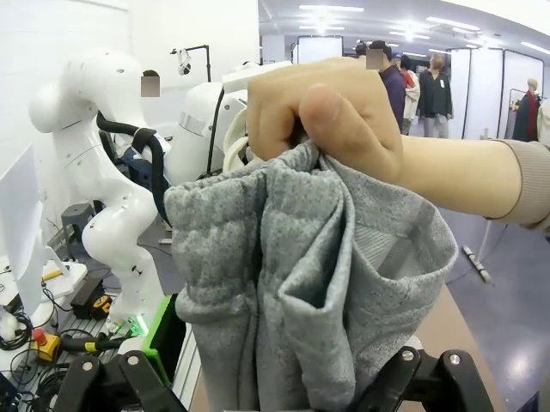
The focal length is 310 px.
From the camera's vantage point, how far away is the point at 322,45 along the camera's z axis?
511.9 centimetres

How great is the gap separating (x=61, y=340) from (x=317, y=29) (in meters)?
6.401

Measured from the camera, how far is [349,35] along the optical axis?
531.7 cm

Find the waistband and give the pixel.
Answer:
[301, 257]

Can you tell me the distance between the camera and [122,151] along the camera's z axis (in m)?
2.668

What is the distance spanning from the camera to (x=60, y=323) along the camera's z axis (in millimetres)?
797

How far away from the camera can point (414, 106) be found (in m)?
3.585

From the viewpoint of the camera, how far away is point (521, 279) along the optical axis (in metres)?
1.867

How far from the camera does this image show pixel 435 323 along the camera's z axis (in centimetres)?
63.0

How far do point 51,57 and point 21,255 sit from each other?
2479 millimetres

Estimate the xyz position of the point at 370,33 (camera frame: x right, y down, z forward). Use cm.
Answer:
(190.7, -364.5, 527.9)

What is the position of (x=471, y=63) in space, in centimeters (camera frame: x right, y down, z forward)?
(353.1, -276.9, 434.2)

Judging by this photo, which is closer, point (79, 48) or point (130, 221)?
point (130, 221)

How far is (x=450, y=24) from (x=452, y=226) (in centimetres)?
383.3

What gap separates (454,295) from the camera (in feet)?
6.019

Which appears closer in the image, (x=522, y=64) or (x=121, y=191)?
(x=121, y=191)

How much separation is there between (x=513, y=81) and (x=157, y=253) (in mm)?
5286

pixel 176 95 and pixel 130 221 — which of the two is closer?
pixel 130 221
